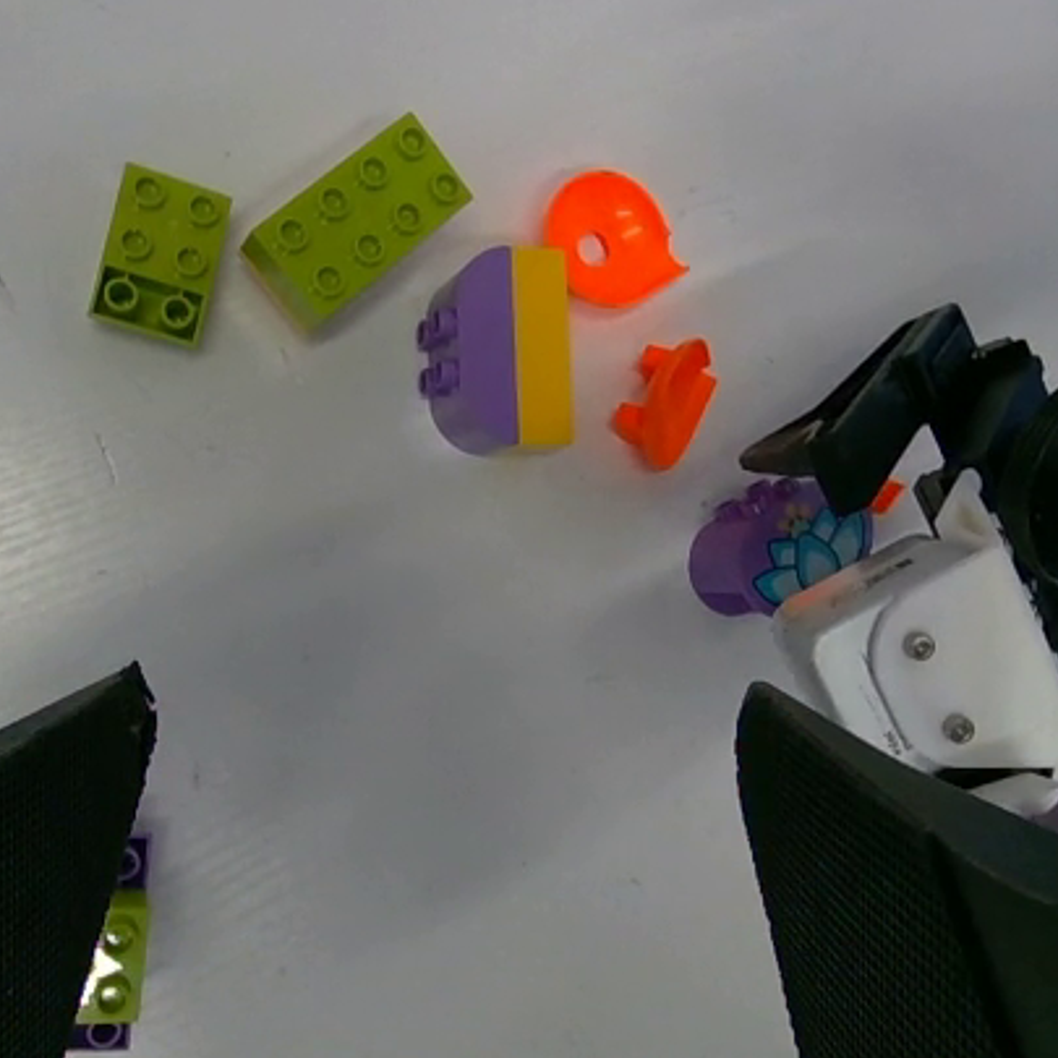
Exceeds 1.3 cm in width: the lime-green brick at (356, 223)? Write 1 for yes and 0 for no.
1
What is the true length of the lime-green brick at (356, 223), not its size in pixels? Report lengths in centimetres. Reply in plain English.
Measured along its longest side, the lime-green brick at (356, 223) is about 6.8 cm.
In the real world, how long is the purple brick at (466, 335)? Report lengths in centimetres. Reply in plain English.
The true length of the purple brick at (466, 335), not its pixel size, is 5.8 cm.
